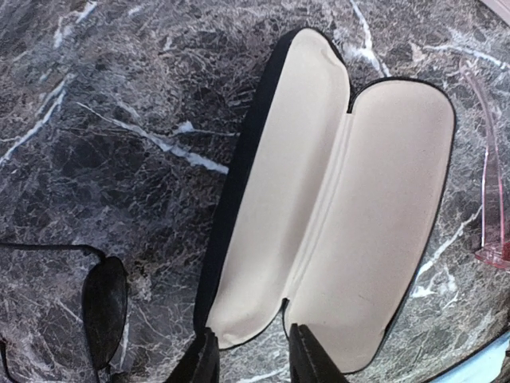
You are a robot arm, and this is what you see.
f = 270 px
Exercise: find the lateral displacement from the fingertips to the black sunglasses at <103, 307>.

Looks like 7.7 cm to the left.

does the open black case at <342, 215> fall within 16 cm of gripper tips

yes

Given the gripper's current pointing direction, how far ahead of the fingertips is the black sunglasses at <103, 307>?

Roughly 2.2 cm ahead of the tips.

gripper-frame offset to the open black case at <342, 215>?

It's 4.6 cm to the right, 2.1 cm up and 5.6 cm forward.

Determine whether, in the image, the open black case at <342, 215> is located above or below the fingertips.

In the image, the open black case at <342, 215> is above the fingertips.

